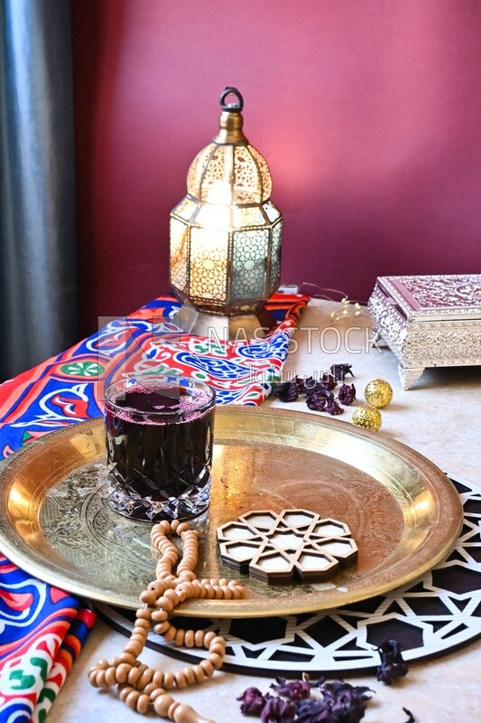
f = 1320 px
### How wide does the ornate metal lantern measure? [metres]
About 0.11m.

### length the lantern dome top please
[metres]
About 0.12m.

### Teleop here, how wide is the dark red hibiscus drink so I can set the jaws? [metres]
About 0.08m.

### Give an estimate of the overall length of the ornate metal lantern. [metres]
About 0.25m.

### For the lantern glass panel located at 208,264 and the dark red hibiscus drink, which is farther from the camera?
The lantern glass panel.

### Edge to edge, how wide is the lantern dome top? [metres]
About 0.08m.

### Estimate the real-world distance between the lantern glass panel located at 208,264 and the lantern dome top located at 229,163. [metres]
About 0.11m.

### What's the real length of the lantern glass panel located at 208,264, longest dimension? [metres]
About 0.07m.

